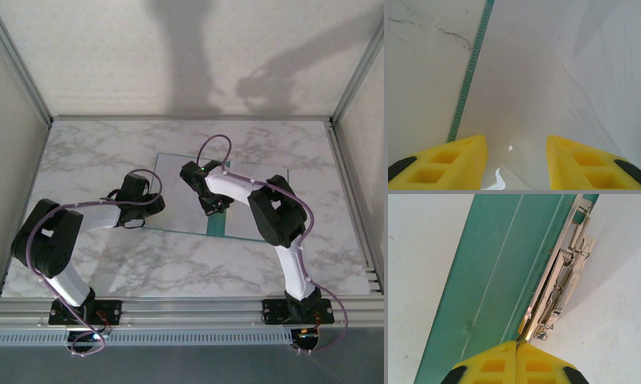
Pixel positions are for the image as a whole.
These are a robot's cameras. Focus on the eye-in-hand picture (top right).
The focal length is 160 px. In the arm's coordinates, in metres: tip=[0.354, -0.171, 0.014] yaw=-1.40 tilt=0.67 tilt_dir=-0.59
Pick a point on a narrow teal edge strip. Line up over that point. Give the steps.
Narrow teal edge strip: at (469, 75)
Where the gripper would land: (510, 139)
Offset right in the picture ≈ -0.027 m
Offset up in the picture ≈ 0.040 m
Picture right, in the arm's axes = (cos(yaw), sin(yaw)) = (cos(-1.40), sin(-1.40)) = (0.170, -0.985)
Picture up, in the arm's axes = (-sin(yaw), cos(yaw)) = (0.985, 0.170)
Move = offset right × picture right + offset up × picture up = -0.027 × (0.170, -0.985) + 0.040 × (0.985, 0.170) = (0.035, 0.033) m
Target = tip + move = (0.354, -0.171) + (0.035, 0.033) = (0.389, -0.138) m
Distance to move = √(0.035² + 0.033²) = 0.048 m
Lined up already (within 0.02 m)? 0.048 ≥ 0.02, so no
